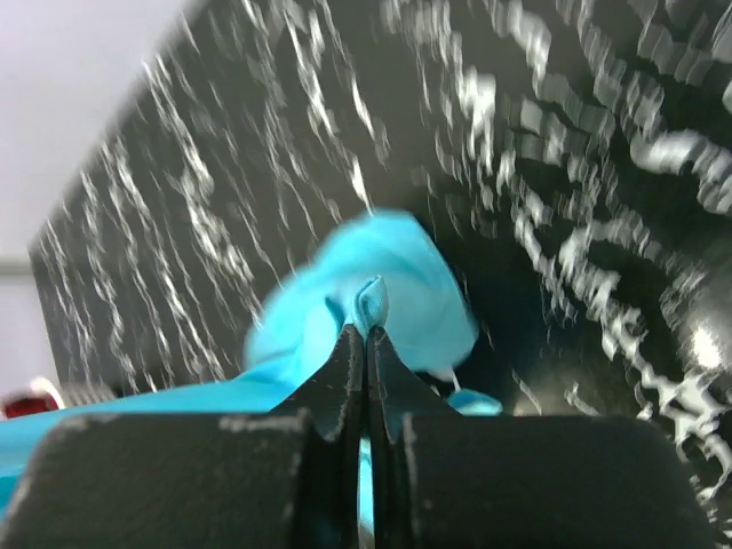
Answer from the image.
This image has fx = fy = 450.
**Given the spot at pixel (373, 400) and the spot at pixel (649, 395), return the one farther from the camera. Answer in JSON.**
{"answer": "spot at pixel (649, 395)"}

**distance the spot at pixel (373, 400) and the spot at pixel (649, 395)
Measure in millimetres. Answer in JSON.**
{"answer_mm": 269}

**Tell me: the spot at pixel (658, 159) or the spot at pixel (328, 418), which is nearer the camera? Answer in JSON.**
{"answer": "spot at pixel (328, 418)"}

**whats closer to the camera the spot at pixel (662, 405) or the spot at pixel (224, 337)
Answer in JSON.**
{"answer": "spot at pixel (662, 405)"}

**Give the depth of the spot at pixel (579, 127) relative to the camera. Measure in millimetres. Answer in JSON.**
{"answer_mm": 303}

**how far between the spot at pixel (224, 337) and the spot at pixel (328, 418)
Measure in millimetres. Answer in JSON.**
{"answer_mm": 479}

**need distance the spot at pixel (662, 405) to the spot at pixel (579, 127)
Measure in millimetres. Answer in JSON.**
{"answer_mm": 189}

